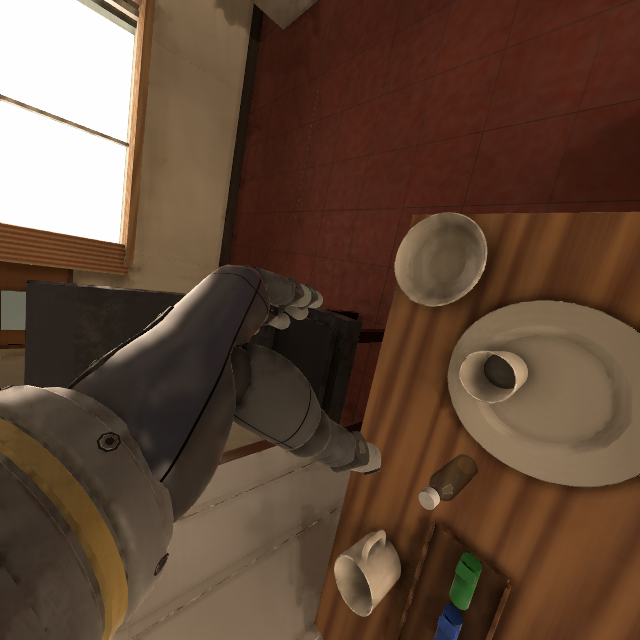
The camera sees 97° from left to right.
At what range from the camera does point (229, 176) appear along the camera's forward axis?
8.733 ft

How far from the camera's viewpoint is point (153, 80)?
212.6 cm

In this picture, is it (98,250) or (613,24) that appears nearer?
(613,24)

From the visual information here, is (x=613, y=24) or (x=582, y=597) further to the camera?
(x=613, y=24)

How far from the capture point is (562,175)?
3.192 feet

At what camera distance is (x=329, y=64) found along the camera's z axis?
184.6cm

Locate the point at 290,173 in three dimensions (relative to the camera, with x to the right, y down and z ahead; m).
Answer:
(-0.223, -1.109, 2.126)

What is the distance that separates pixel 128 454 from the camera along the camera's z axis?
5.7 centimetres

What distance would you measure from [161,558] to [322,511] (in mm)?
1279

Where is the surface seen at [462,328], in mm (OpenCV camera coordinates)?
(238, 14, 468)

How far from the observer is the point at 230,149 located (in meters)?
2.61

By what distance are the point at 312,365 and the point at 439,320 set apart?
64.0 cm

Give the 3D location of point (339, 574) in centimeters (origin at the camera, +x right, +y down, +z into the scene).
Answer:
(3.7, 48.6, 53.7)

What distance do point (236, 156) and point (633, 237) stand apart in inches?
116.27

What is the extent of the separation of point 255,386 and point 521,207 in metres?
1.32

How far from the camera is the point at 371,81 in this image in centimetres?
158.9

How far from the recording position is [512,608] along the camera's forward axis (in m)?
0.41

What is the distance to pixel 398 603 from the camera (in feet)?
1.77

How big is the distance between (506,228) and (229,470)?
133.5cm

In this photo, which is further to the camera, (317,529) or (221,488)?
(221,488)

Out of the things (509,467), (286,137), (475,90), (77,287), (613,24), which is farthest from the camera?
(286,137)

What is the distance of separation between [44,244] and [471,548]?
2.52 m

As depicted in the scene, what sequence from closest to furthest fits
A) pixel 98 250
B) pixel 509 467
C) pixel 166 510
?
pixel 166 510, pixel 509 467, pixel 98 250
